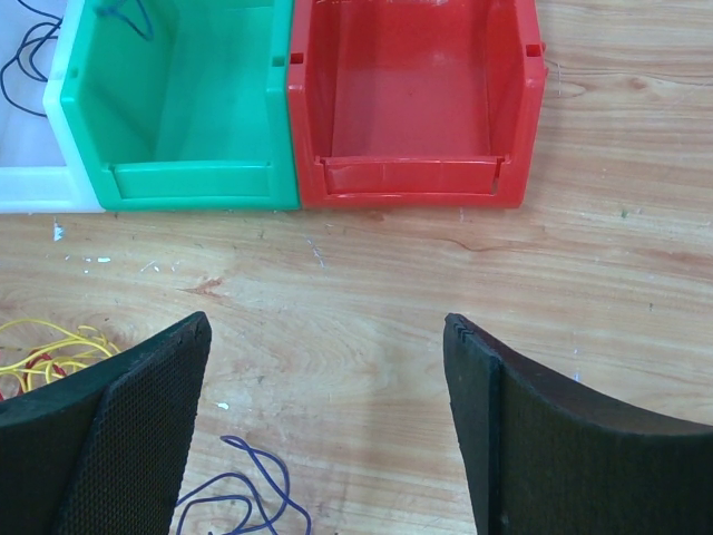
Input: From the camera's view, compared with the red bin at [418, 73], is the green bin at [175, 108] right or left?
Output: Left.
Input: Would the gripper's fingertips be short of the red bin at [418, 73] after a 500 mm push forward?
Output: No.
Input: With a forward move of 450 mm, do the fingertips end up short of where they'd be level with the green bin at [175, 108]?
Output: No.
